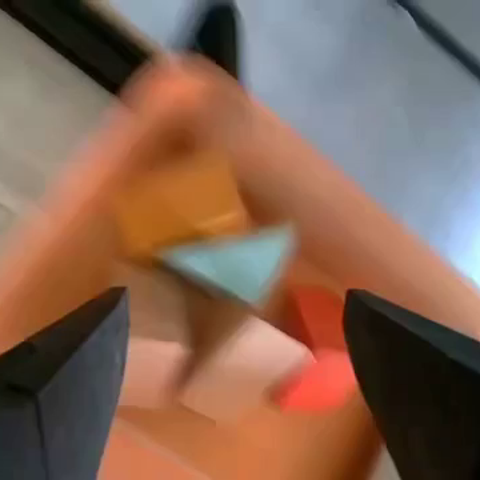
fingertips—the orange block seen at [174, 207] distance? (Unit: m) A rough figure will do.
=> 0.07 m
What forward distance along the gripper's pointing direction separates the fingertips from the teal wedge seen at [234, 264]? (Unit: m) A rough figure will do.
=> 0.07 m
how should u move the fingers to reach the red block seen at [315, 320] (side, height, depth)
(Unit: m) A rough figure will do.
=> right: 0.04 m / down: 0.04 m / forward: 0.07 m
